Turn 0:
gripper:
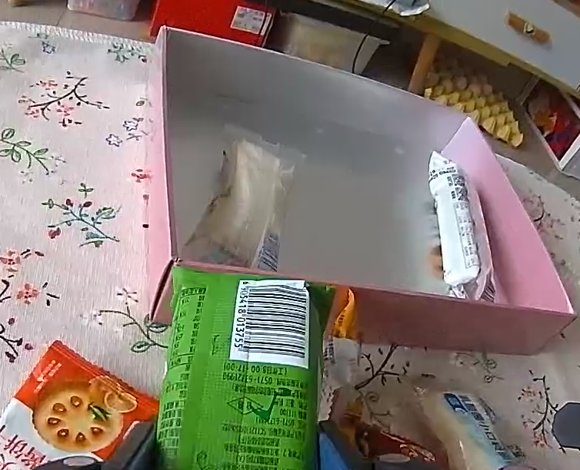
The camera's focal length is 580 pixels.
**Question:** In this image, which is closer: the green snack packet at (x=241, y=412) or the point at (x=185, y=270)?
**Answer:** It's the green snack packet at (x=241, y=412).

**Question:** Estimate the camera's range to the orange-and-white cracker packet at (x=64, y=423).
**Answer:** Approximately 19.3 cm.

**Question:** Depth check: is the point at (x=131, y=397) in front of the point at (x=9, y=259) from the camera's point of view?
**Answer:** yes

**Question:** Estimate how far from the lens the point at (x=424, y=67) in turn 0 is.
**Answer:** I'd estimate 124.1 cm.

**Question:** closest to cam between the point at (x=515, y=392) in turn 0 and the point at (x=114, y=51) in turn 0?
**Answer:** The point at (x=515, y=392) in turn 0.

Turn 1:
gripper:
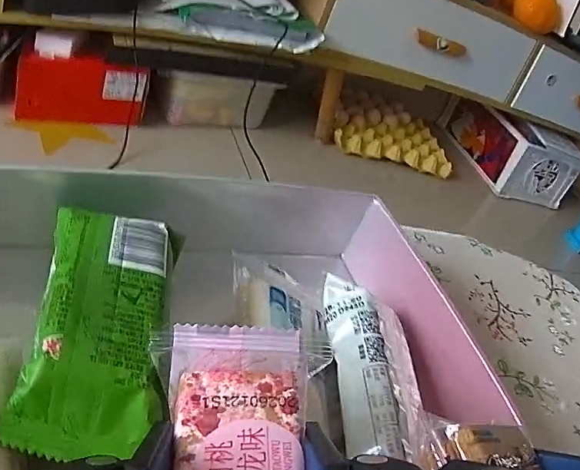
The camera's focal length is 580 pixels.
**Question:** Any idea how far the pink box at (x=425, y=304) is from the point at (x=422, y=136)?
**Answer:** 112.0 cm or so.

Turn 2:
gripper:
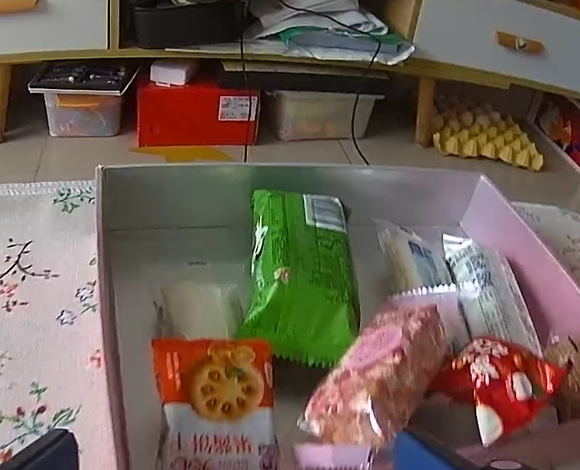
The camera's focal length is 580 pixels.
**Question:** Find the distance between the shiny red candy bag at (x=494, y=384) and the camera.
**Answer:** Depth: 21.4 cm.

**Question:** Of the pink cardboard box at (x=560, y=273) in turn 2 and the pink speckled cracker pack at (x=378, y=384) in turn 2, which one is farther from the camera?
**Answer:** The pink cardboard box is further.

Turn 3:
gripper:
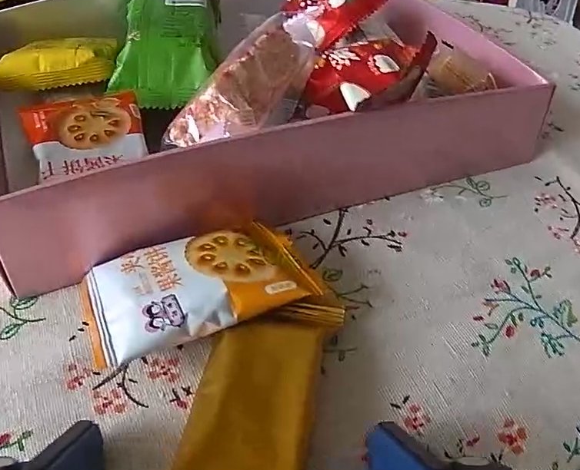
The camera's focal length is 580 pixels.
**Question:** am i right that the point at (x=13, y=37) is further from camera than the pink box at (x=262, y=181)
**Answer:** yes

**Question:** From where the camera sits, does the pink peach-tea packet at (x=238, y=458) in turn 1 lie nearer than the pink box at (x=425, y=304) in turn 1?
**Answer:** yes

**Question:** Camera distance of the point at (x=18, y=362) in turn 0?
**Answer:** Approximately 21.4 cm.

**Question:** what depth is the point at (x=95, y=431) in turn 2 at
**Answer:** I'd estimate 22.2 cm.

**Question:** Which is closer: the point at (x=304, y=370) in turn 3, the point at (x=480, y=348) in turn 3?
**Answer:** That's the point at (x=304, y=370) in turn 3.

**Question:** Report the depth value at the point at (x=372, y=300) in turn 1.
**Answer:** Roughly 25.9 cm from the viewpoint.

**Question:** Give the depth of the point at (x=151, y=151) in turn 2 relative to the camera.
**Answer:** Somewhere near 104.9 cm.

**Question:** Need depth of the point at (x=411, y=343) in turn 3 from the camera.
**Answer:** The camera is 18.7 cm from the point at (x=411, y=343) in turn 3.

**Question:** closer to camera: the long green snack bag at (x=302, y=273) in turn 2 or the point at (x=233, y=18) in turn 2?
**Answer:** The long green snack bag at (x=302, y=273) in turn 2 is closer to the camera.

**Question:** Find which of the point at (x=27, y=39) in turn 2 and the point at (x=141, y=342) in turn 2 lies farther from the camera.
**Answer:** I think the point at (x=27, y=39) in turn 2.

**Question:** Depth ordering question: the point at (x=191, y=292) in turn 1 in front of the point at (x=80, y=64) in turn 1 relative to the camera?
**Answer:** yes

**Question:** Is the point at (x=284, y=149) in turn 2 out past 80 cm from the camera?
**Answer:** yes

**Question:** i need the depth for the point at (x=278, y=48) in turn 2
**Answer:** I'd estimate 98.5 cm.

